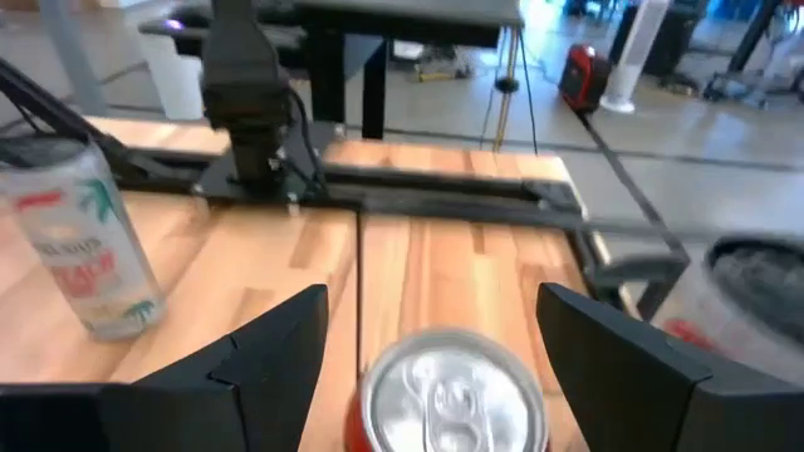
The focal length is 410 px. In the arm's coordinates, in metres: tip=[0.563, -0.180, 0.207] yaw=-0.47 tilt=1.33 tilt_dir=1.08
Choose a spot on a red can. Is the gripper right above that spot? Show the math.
Red can: pixel (447, 396)
Where the gripper would land: (424, 369)
Gap right in the image ~ 0.007 m
Gap up in the image ~ -0.009 m
Image right, in the arm's axes = (cos(yaw), sin(yaw)) = (cos(-0.47), sin(-0.47)) = (0.892, -0.453)
Image up, in the arm's axes = (-sin(yaw), cos(yaw)) = (0.453, 0.892)
Move = gap right * image right + gap up * image up = 0.007 * (0.892, -0.453) + (-0.009) * (0.453, 0.892) = (0.002, -0.011) m
Target = tip + move = (0.563, -0.180) + (0.002, -0.011) = (0.565, -0.191) m
Distance to move = sqrt(0.002**2 + (-0.011)**2) = 0.011 m
Lined up (within 0.02 m)? 0.011 < 0.02, so yes
